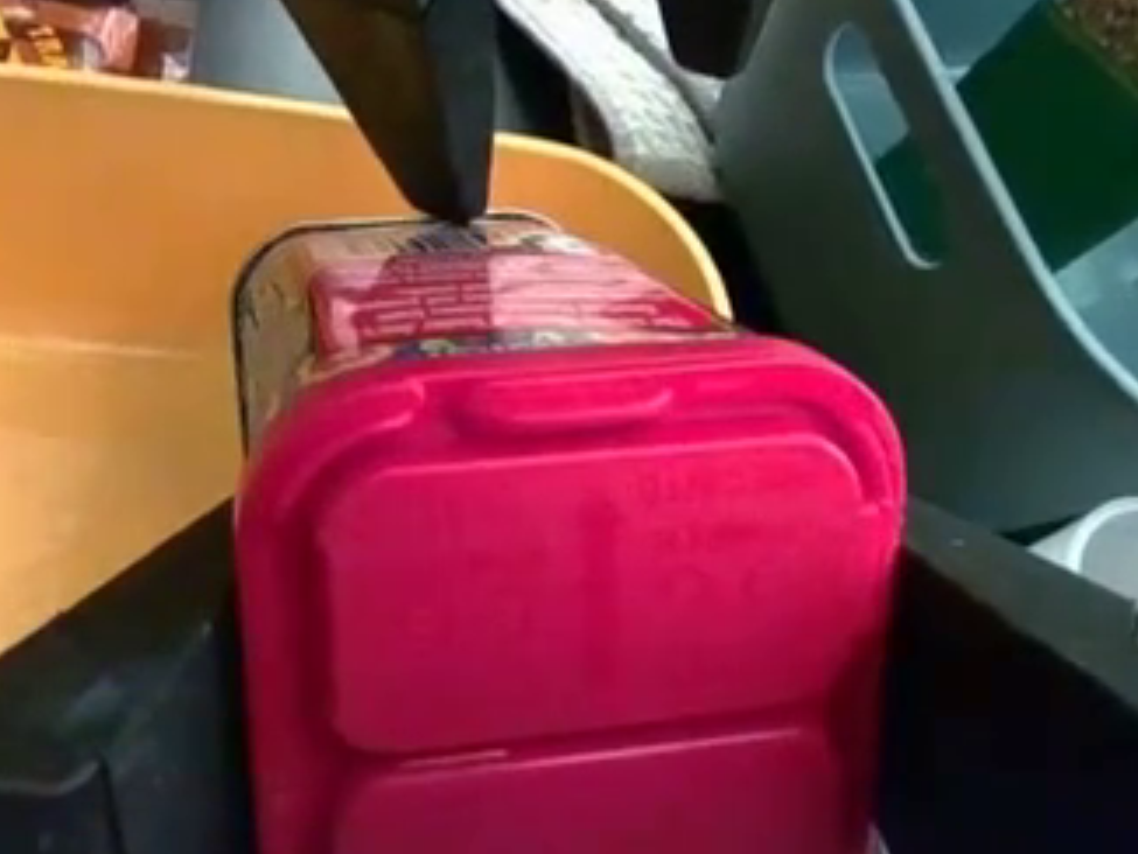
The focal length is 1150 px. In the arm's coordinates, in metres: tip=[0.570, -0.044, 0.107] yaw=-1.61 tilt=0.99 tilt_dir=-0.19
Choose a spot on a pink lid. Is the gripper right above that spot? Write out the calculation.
Pink lid: pixel (558, 582)
Spot straight below the gripper: (544, 534)
Error right in the picture ≈ -0.009 m
Error up in the picture ≈ -0.018 m
Picture right, in the arm's axes = (cos(yaw), sin(yaw)) = (cos(-1.61), sin(-1.61)) = (-0.039, -0.999)
Picture up, in the arm's axes = (-sin(yaw), cos(yaw)) = (0.999, -0.039)
Move = error right * picture right + error up * picture up = -0.009 * (-0.039, -0.999) + (-0.018) * (0.999, -0.039) = (-0.018, 0.010) m
Goal = tip + move = (0.570, -0.044) + (-0.018, 0.010) = (0.552, -0.034) m
Length of the move = sqrt((-0.018)^2 + 0.010^2) = 0.021 m
Lined up (within 0.02 m)? 0.021 >= 0.02, so no
